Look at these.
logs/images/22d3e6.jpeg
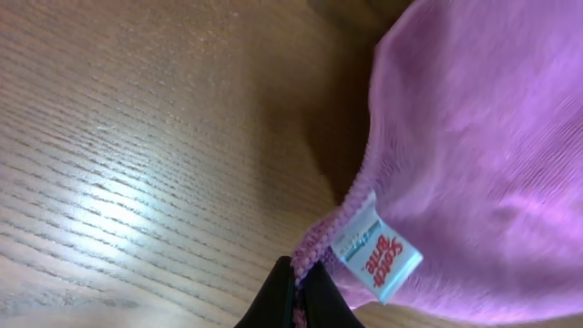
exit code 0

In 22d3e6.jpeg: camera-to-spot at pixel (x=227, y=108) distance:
152 mm
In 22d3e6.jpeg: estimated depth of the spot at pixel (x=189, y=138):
151 mm
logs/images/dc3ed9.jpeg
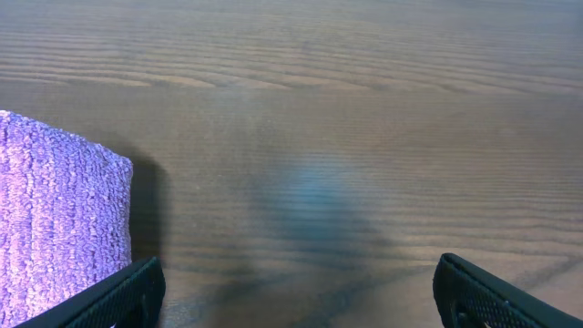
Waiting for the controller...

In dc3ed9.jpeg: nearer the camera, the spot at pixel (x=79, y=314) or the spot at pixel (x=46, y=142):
the spot at pixel (x=79, y=314)
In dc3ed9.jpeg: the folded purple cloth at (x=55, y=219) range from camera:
133 mm
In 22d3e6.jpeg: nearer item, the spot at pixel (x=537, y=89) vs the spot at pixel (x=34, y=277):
the spot at pixel (x=34, y=277)
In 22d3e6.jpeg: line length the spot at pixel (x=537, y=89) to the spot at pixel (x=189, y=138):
203 mm
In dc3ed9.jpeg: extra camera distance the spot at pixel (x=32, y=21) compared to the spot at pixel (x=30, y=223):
202 mm
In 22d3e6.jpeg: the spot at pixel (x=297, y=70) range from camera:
156 mm
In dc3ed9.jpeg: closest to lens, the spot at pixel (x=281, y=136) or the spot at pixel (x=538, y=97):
the spot at pixel (x=281, y=136)
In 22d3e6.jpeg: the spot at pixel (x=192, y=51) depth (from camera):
143 mm
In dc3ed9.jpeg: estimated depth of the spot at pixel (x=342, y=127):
274 mm
